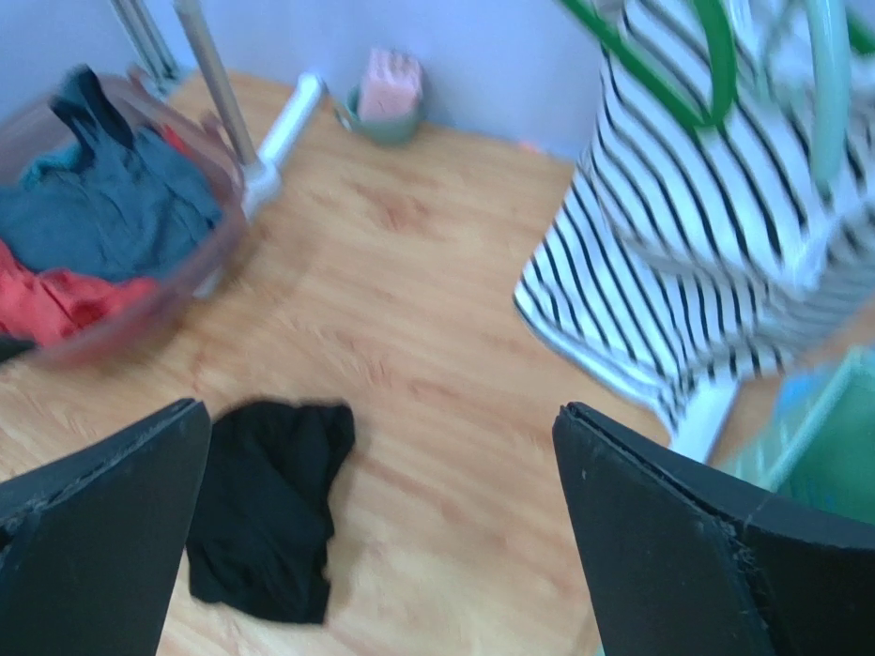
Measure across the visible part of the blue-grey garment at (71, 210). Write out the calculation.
True size ≈ 21.4 cm
Opposite edges: (23, 264), (145, 128)
Size in pixels = √((145 - 23)² + (264 - 128)²) = 183 px
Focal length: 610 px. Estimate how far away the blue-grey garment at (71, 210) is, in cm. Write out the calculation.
Distance from the camera = focal length × true size / size in pixels = 610 × 21.4 / 183 = 71.3 cm
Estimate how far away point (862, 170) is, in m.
0.300
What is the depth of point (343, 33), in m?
0.752
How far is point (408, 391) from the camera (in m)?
0.612
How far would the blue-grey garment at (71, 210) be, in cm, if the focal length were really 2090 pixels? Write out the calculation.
Distance from the camera = focal length × true size / size in pixels = 2090 × 21.4 / 183 = 244.4 cm
